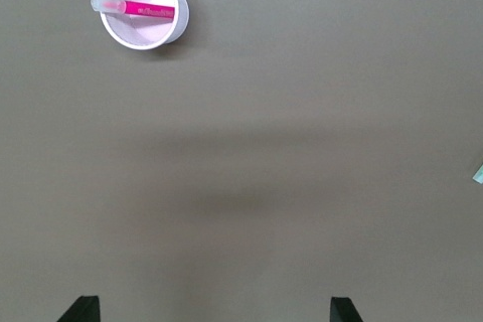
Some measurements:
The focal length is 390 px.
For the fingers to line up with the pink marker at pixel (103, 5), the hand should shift 6 inches left.
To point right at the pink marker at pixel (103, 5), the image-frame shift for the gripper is up.
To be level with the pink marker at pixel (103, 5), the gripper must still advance 11 inches.
